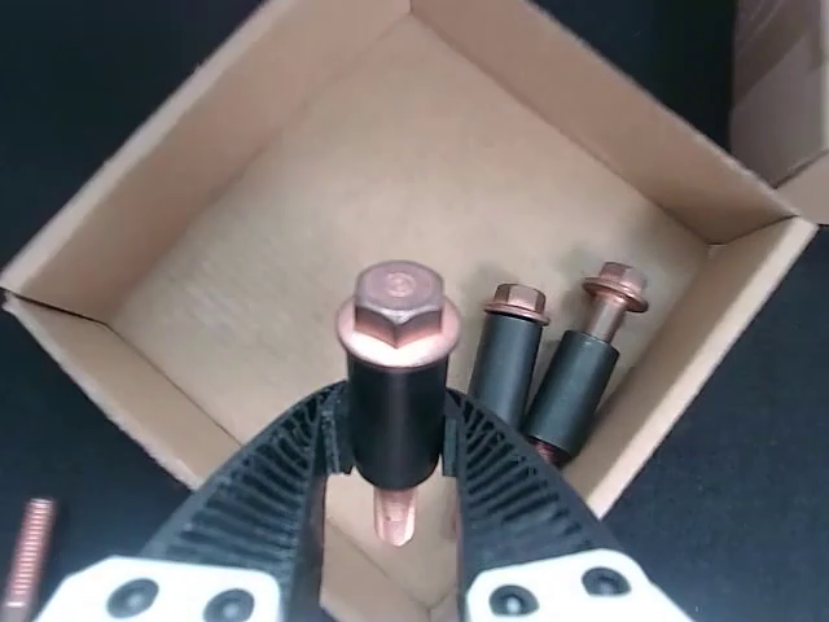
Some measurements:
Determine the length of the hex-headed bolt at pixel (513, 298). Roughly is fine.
Estimated 16 millimeters.

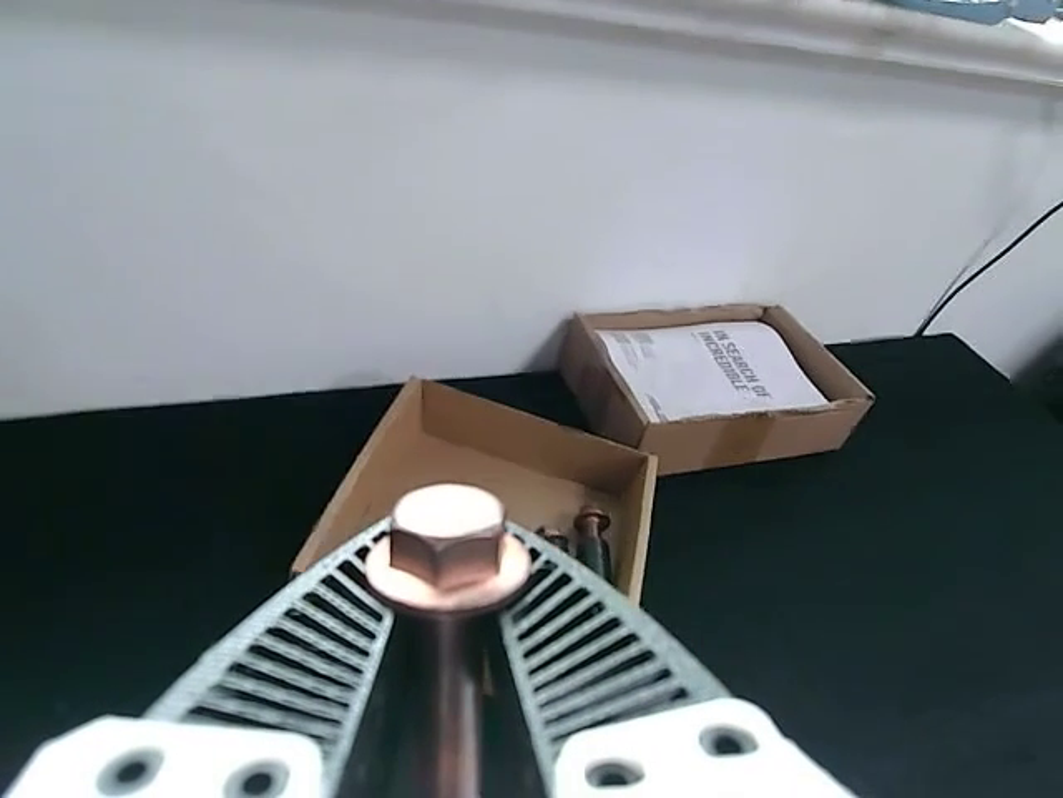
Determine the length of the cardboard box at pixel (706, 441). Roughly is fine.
Estimated 211 millimeters.

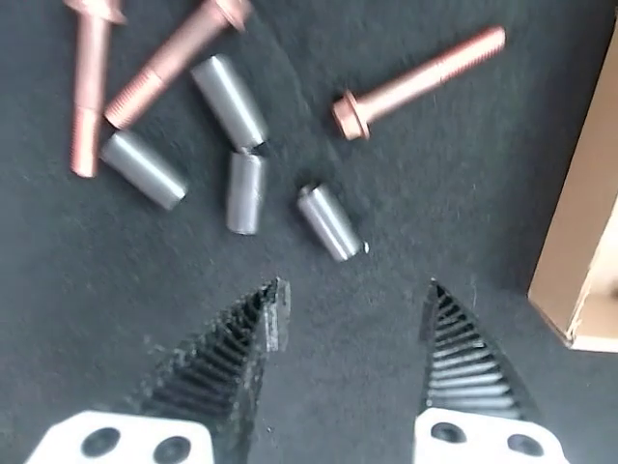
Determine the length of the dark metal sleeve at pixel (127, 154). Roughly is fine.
Estimated 39 millimeters.

